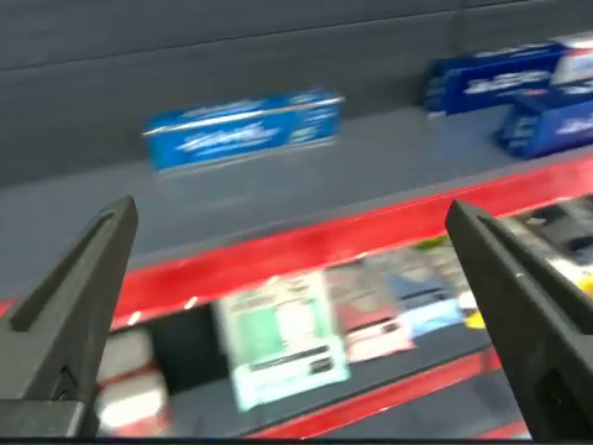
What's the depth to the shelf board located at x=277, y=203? About 36.2 cm
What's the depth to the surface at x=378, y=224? About 36.0 cm
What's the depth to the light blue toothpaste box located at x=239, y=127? About 39.8 cm
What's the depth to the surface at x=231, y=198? About 36.6 cm
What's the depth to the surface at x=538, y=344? About 9.4 cm
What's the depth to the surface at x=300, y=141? About 43.2 cm
